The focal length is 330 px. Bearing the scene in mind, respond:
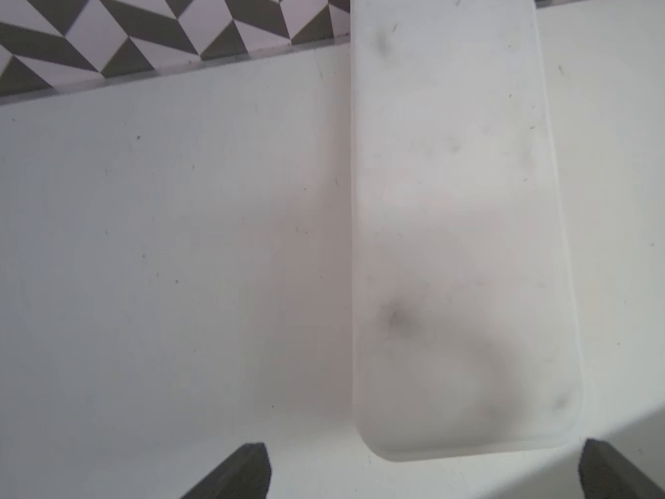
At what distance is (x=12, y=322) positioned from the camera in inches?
7.10

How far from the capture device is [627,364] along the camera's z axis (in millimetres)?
142

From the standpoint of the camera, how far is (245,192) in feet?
0.612

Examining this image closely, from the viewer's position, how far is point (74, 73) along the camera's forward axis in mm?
213

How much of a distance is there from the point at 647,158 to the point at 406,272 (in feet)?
0.586

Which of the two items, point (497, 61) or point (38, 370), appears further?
point (38, 370)

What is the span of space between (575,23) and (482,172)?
170 mm

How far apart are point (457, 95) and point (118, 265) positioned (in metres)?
0.178

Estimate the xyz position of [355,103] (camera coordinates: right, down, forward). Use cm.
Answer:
(1.1, -6.1, 14.8)

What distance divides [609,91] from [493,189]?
0.144m

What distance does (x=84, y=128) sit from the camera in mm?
209

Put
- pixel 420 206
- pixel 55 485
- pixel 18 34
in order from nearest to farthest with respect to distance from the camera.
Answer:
pixel 420 206 → pixel 55 485 → pixel 18 34

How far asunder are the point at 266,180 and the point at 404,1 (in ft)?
0.353

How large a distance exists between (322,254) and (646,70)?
0.792ft

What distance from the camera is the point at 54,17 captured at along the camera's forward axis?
0.194 meters

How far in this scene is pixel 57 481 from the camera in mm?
159

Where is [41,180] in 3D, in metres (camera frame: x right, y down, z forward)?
(-0.147, -0.034, 0.201)

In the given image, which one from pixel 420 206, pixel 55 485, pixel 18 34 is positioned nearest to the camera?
pixel 420 206

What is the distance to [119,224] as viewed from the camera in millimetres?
189

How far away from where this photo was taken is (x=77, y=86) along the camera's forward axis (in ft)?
0.711

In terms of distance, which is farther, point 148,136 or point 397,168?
point 148,136

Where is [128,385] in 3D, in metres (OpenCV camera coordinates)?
(-0.089, 0.057, 0.166)

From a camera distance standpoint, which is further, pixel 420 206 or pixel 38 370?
pixel 38 370
